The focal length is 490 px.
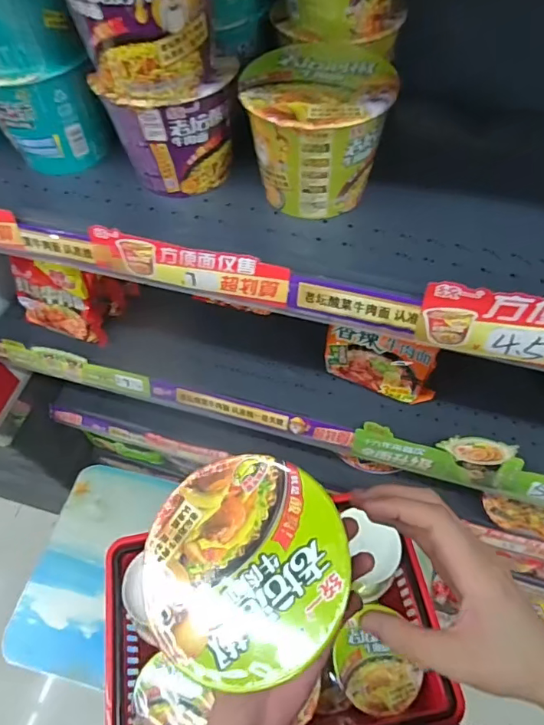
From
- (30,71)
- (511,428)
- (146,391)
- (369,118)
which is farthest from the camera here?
(146,391)

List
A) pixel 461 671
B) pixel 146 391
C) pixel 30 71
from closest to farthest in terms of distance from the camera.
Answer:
1. pixel 461 671
2. pixel 30 71
3. pixel 146 391

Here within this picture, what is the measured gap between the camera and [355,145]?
0.403m

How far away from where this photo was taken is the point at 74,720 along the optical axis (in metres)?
1.253

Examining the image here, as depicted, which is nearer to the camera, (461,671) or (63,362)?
(461,671)

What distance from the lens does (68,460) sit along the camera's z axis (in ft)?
3.460

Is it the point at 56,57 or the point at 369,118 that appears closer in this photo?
the point at 369,118

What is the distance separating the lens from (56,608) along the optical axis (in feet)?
3.163

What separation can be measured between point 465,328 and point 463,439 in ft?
0.792

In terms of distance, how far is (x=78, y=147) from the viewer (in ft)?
1.648

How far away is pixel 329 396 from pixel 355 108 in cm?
39.9

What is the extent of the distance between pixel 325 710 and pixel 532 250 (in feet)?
2.363

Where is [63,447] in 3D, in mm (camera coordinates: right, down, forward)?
(-441, 180, 1029)

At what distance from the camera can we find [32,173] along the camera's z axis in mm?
520

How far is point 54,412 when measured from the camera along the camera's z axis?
37.79 inches

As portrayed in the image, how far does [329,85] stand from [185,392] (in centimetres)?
44.2

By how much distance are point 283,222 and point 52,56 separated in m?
0.251

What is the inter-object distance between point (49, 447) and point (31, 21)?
792 millimetres

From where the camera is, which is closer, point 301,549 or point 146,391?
point 301,549

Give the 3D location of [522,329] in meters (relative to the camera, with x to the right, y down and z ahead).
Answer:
(0.203, -0.027, 0.393)

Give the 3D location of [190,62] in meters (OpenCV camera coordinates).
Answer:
(-0.066, -0.243, 0.393)

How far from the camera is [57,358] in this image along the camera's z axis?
73.8 centimetres

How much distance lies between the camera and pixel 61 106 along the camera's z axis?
1.521ft
